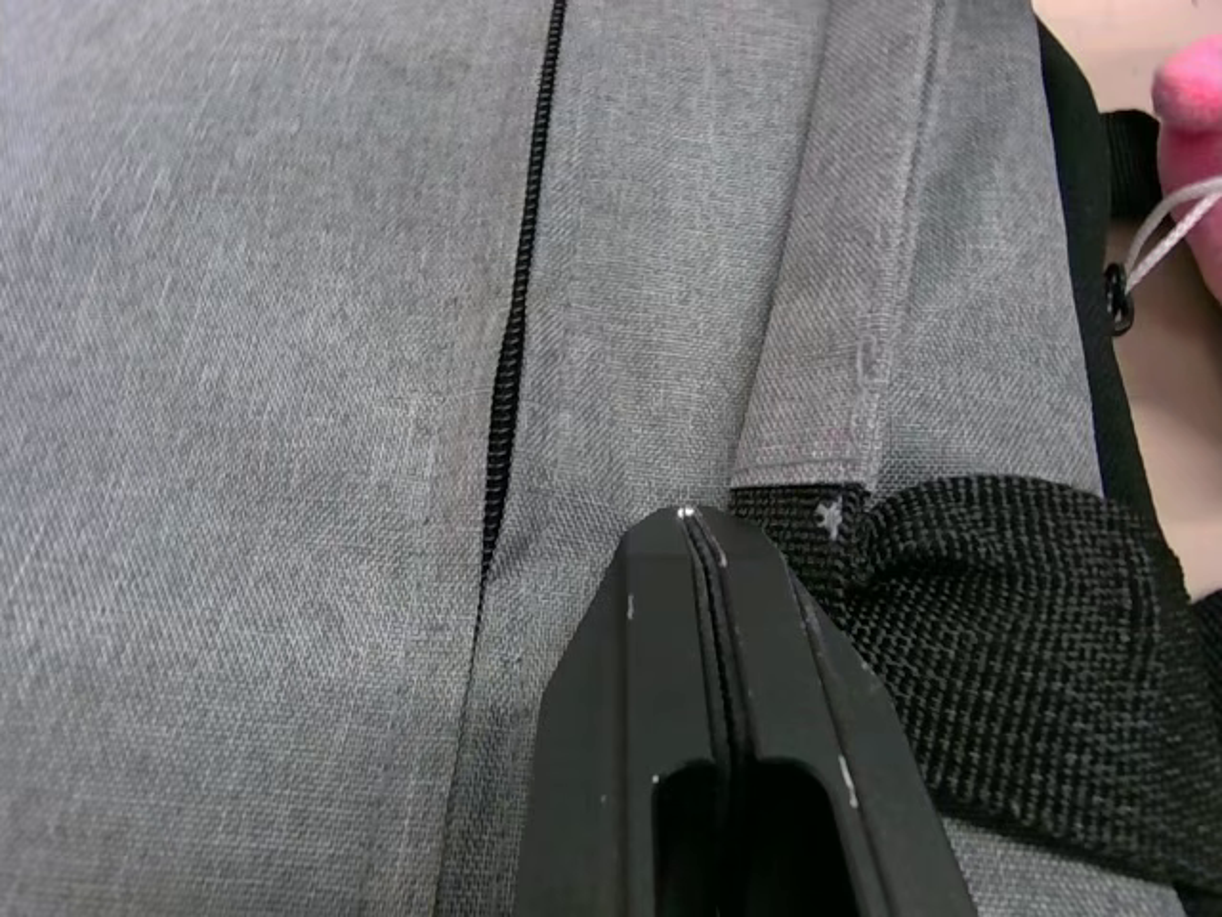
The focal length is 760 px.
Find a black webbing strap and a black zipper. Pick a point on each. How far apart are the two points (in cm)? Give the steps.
Black webbing strap: at (1016, 606), depth ≈ 8.8 cm
Black zipper: at (503, 425), depth ≈ 10.0 cm
Offset across the image ≈ 6.6 cm
Depth offset = 10.0 − 8.8 = 1.2 cm
Total distance = √(offset across the image² + depth offset²) = √(6.6² + 1.2²) = 6.7 cm
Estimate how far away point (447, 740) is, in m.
0.083
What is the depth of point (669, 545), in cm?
8.0
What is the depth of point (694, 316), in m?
0.111
